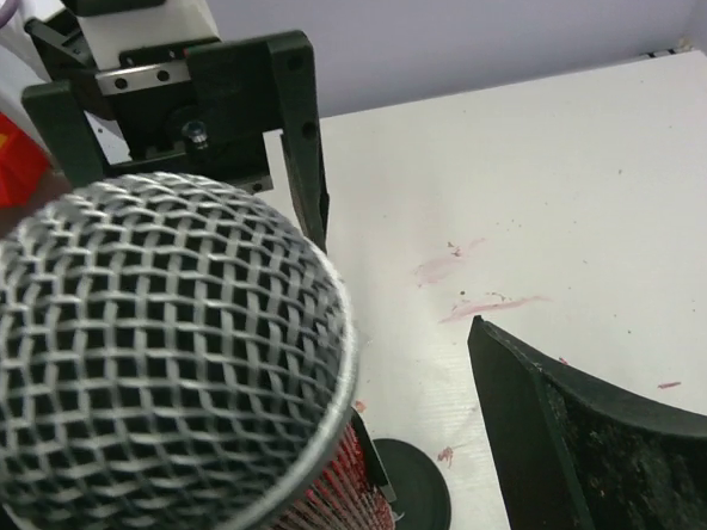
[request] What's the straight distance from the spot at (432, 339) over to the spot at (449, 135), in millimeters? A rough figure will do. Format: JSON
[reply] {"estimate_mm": 330}
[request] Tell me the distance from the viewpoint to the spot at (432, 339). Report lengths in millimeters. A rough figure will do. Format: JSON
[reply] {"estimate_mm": 485}
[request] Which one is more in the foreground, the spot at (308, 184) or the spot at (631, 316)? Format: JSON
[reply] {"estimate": "spot at (308, 184)"}
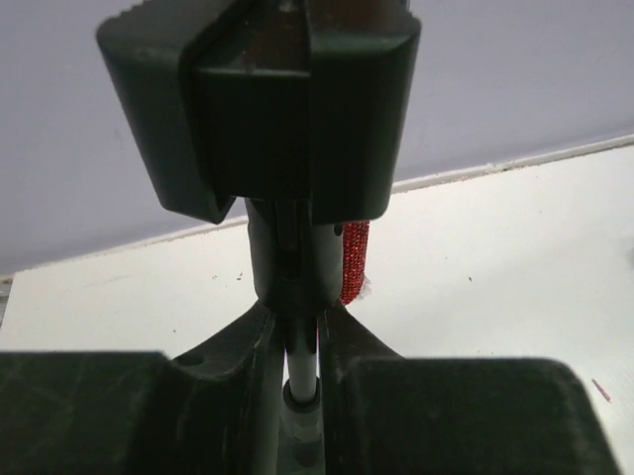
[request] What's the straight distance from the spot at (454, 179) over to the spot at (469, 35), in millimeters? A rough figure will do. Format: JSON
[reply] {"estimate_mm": 171}
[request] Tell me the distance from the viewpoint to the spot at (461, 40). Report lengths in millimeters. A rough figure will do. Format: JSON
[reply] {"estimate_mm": 357}
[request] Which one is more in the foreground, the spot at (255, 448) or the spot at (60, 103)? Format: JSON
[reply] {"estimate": "spot at (255, 448)"}
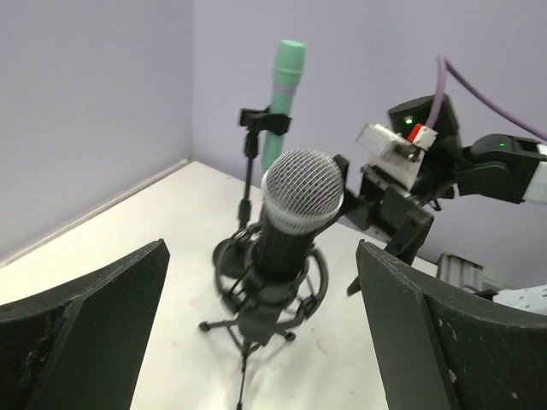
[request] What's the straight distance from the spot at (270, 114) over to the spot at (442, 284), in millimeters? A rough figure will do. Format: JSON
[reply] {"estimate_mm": 456}
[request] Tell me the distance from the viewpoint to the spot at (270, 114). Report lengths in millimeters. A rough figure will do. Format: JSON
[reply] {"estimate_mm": 516}
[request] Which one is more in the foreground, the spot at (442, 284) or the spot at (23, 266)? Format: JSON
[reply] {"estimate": "spot at (442, 284)"}
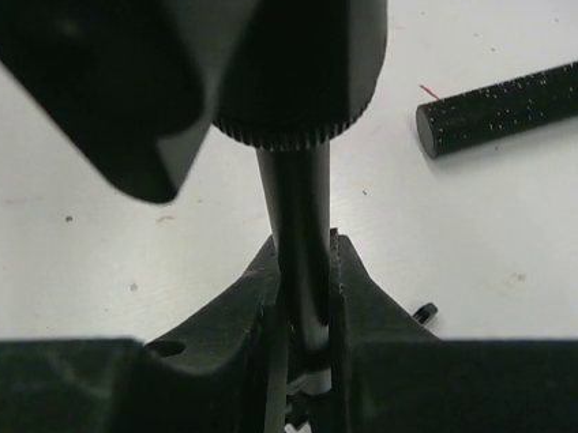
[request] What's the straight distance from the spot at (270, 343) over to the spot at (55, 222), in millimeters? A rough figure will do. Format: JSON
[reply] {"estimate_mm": 337}
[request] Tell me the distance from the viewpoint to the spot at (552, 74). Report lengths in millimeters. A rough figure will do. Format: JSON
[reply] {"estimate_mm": 362}
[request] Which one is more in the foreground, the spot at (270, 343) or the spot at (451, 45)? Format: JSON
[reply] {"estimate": "spot at (270, 343)"}
